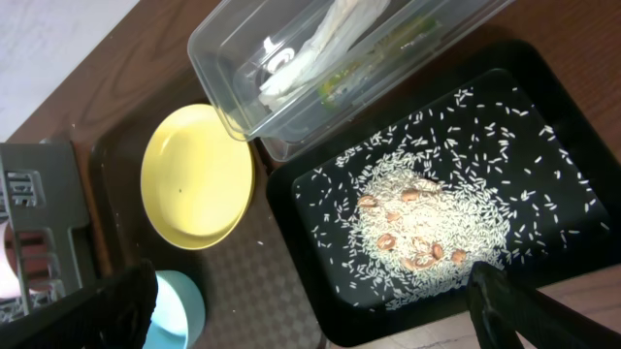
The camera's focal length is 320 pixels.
> Advance the TCP 90 millimeters along its approach direction: would it remain short of the black tray at pixel x=352, y=326? True or false?
true
> In camera terms, does the TCP go up or down to point at the black tray at pixel x=352, y=326?
down
> Sideways distance, fingertips to the black tray at pixel x=352, y=326 (mm)? Number only. Count left as positive.
-45
